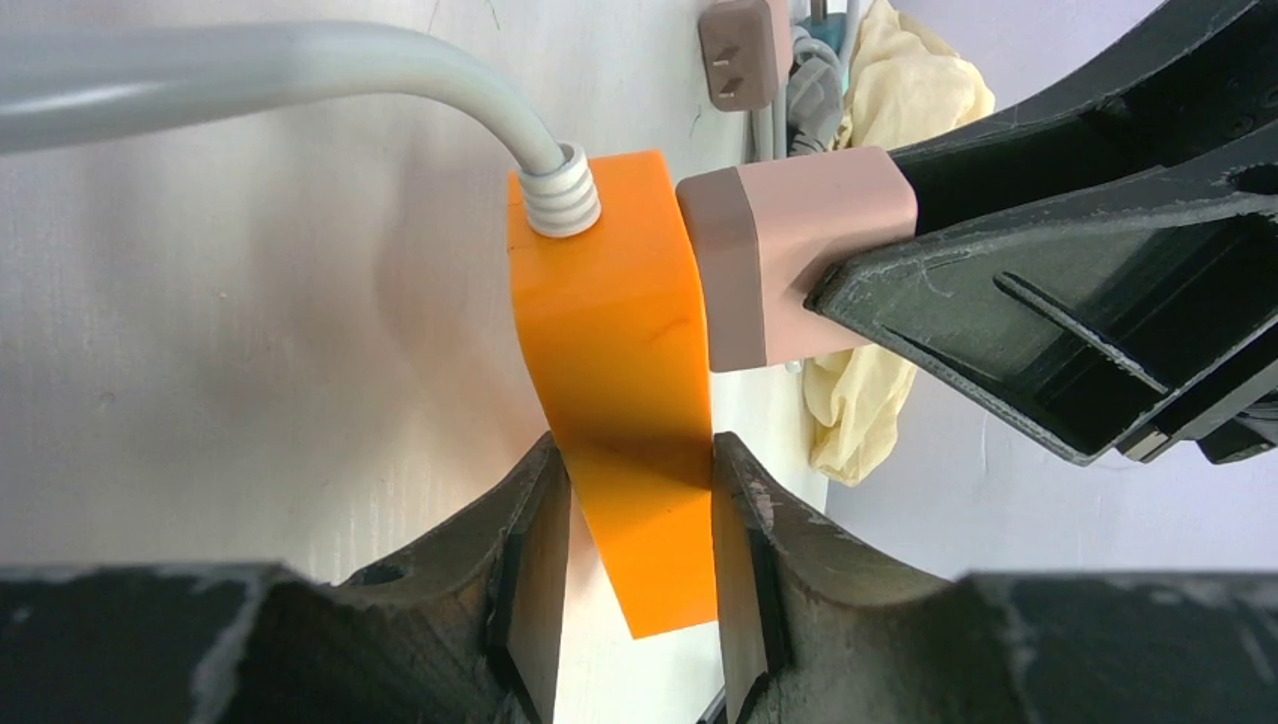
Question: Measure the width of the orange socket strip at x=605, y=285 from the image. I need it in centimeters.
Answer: About 3.0 cm.

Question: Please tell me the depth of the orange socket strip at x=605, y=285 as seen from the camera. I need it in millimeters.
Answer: About 105 mm.

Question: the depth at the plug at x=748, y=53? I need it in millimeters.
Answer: About 266 mm.

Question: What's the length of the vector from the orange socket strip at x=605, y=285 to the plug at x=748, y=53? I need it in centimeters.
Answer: About 20.4 cm.

